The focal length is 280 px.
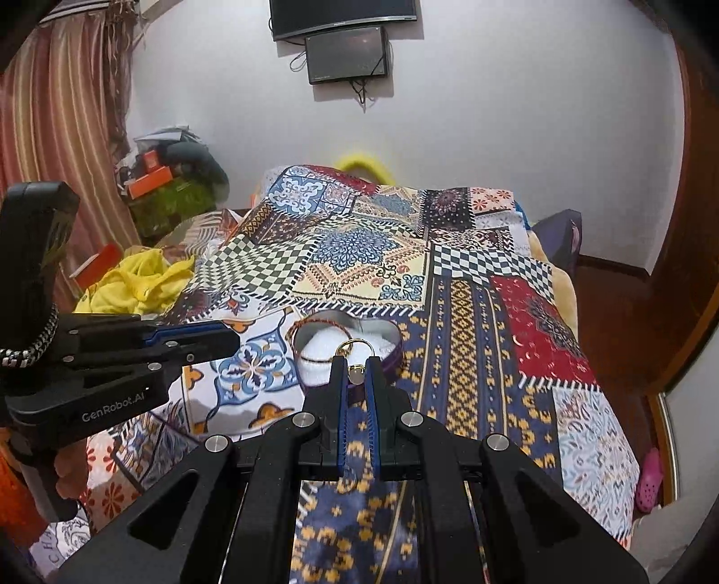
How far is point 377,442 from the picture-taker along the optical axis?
0.073 meters

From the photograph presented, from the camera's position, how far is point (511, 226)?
589 mm

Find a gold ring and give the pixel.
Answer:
[354, 347]

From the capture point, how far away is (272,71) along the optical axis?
110.9 centimetres

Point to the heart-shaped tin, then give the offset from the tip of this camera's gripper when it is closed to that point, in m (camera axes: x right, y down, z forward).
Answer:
(395, 335), offset (0.038, -0.002, 0.112)

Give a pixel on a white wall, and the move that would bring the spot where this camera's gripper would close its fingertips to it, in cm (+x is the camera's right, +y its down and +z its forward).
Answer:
(494, 134), offset (71.7, -84.7, 94.2)

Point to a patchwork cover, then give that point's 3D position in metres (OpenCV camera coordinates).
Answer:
(516, 314), at (0.188, 0.020, 0.275)

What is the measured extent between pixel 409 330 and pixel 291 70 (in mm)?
1534

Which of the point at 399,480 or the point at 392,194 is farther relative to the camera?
the point at 392,194

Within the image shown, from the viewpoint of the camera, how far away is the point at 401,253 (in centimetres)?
38.3

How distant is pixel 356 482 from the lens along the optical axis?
16.5cm

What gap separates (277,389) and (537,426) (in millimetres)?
232

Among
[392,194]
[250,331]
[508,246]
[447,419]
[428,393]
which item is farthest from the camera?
[392,194]

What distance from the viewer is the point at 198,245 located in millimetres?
974

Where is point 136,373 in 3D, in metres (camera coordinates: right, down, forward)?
(-0.092, 0.033, 0.091)

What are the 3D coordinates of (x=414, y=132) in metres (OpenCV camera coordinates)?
(0.325, -0.828, 1.194)

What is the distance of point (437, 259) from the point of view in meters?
0.381

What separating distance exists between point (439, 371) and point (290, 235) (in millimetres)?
432

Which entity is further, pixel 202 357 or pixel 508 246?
pixel 508 246

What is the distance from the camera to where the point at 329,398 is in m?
0.092

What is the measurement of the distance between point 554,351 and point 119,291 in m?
0.836
